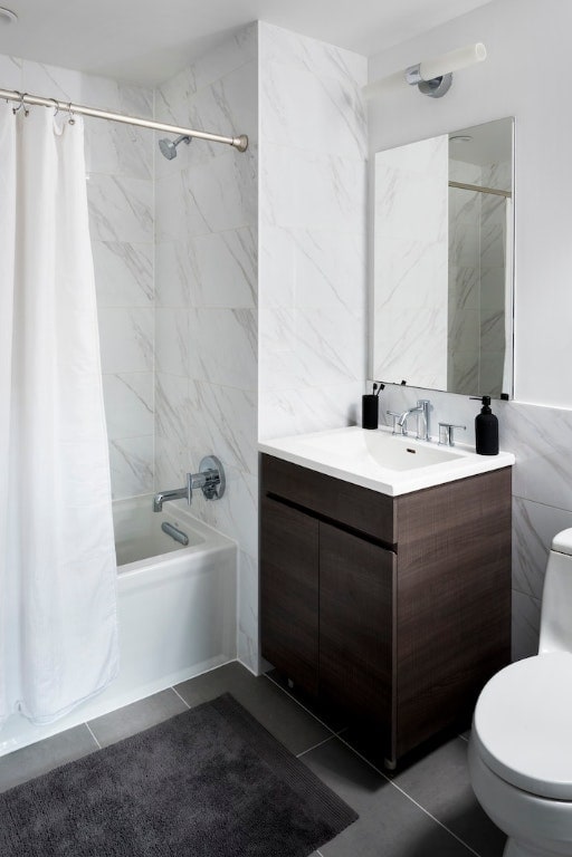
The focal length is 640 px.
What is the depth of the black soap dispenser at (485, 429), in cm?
208.8
